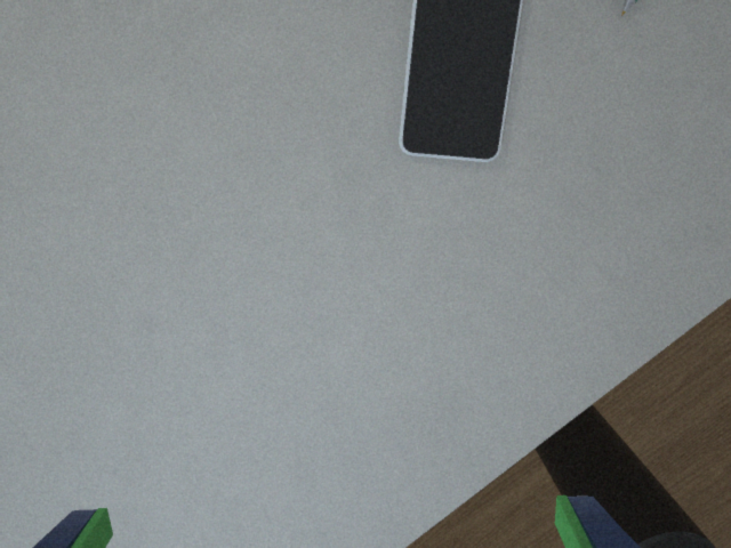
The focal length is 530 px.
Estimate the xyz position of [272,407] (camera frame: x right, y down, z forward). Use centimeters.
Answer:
(-7.2, 10.4, 41.6)

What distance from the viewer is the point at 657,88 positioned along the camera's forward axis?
0.359 meters

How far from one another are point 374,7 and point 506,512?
1.195 meters

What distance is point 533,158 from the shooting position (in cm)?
36.9

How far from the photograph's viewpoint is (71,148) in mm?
360

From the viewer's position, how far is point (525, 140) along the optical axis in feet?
1.201

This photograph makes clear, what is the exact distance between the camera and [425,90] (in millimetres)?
348

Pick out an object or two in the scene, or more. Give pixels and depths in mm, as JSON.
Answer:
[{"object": "phone", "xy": [458, 78], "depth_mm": 346}]

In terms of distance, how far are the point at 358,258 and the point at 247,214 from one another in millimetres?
84

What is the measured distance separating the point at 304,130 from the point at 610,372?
29.5 cm

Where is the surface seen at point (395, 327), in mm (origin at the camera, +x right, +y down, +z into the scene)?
(23, 40, 400)

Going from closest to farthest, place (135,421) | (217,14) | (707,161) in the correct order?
(217,14) < (707,161) < (135,421)

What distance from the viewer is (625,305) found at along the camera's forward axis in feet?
1.314

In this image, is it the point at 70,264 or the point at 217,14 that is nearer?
the point at 217,14

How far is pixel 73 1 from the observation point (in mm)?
336

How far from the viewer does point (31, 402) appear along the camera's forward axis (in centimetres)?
41.0

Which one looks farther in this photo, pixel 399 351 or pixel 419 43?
pixel 399 351

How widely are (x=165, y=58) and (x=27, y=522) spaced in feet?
1.262
